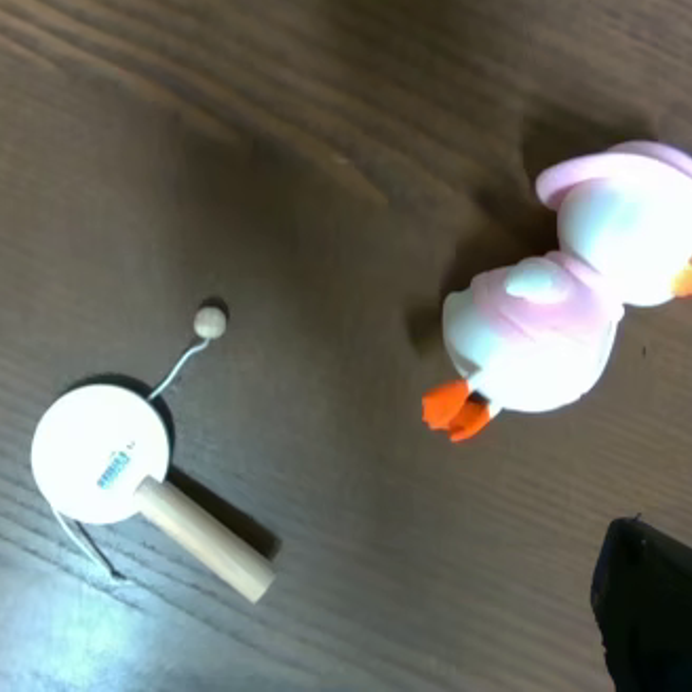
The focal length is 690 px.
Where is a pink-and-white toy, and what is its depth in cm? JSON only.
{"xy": [644, 220], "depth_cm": 22.1}
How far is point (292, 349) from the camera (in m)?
0.266
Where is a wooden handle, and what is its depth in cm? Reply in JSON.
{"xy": [171, 511], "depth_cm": 24.8}
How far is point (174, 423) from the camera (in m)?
0.262
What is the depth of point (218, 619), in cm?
26.1
